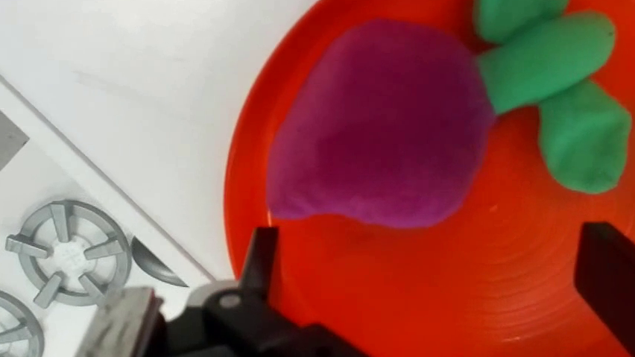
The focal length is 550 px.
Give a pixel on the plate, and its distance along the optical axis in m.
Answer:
(490,283), 0.205 m

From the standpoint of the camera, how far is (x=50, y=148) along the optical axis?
0.208 m

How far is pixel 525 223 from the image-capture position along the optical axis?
197 mm

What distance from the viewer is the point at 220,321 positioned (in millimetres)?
108

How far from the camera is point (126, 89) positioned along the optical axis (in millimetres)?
200

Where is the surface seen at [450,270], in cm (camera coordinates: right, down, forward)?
(5.0, 3.5, 20.5)

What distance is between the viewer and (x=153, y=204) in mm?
213

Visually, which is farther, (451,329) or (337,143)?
(451,329)

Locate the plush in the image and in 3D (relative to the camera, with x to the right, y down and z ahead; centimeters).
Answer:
[381, 129], at (1.8, -1.4, 15.3)

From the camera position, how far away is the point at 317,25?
175mm

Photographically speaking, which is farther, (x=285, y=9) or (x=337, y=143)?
(x=285, y=9)

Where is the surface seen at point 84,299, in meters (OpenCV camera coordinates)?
(-0.280, 0.145, 0.664)

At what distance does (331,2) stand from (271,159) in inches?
2.08

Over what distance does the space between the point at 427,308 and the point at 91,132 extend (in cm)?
14.4

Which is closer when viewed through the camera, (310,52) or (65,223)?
(310,52)

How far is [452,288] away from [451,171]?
0.067 m

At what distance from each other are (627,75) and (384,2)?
0.269ft

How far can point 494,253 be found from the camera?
0.201 metres

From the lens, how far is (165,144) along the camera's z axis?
0.205m
